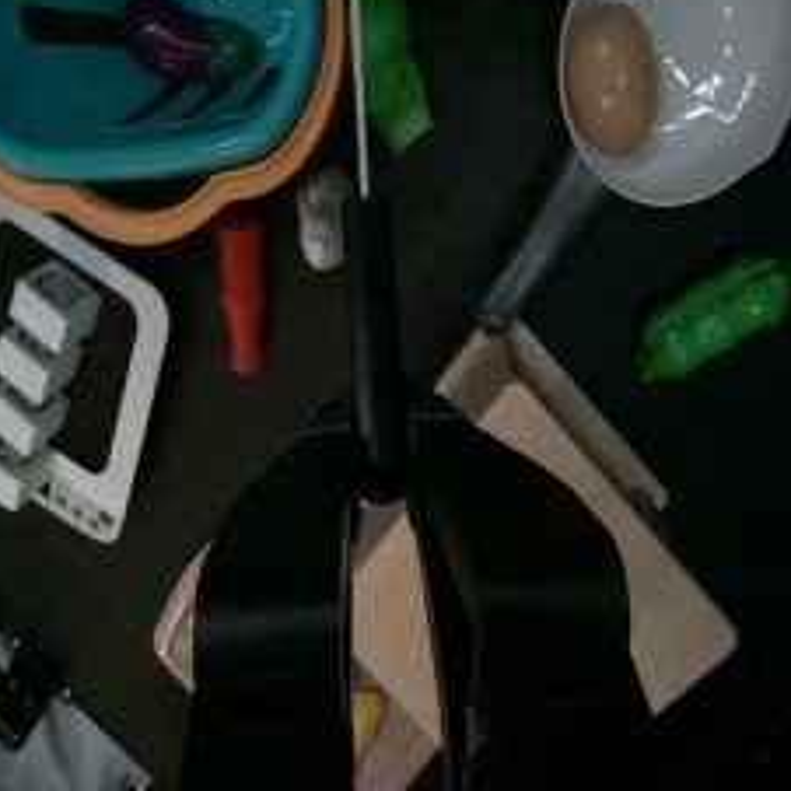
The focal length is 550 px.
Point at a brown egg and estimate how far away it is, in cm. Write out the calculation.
Pixel: (610, 61)
Opposite edges: (565, 78), (656, 78)
Span in pixels = 656 - 565 = 91 px
True span ≈ 4.3 cm
Distance = focal length × true span / span in pixels = 550 × 4.3 / 91 = 26.0 cm
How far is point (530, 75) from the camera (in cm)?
31.0
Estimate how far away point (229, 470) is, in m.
0.410
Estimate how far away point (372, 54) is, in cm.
30.2
